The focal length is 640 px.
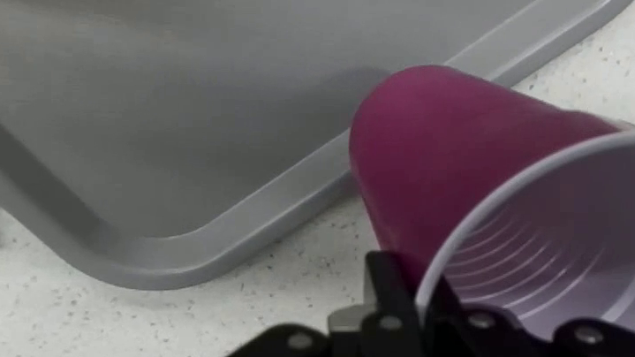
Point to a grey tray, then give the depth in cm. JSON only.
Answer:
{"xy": [135, 48], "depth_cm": 26.0}

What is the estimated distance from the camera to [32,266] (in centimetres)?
29.9

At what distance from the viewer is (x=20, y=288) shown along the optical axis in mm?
303

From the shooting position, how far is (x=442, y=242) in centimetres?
14.3

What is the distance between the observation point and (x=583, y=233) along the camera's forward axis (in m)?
0.20

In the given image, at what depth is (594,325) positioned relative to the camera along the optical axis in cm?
12.5

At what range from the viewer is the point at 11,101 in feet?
0.85

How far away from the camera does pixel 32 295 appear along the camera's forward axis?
0.31m

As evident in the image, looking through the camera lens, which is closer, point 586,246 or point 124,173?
point 586,246

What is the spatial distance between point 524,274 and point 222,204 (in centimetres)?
14.6

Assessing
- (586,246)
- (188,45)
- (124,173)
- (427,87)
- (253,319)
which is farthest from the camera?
(253,319)

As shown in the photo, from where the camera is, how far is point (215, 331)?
1.130ft

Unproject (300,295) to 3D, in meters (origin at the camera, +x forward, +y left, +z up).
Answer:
(0.347, 0.009, -0.064)

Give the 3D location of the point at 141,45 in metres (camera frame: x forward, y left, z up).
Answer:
(0.260, 0.071, 0.053)

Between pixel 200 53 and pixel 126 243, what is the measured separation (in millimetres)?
97

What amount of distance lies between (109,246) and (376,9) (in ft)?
0.52

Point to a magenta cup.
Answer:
(453,145)

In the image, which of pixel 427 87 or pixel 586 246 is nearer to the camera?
pixel 586 246

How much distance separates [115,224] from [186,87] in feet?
0.25
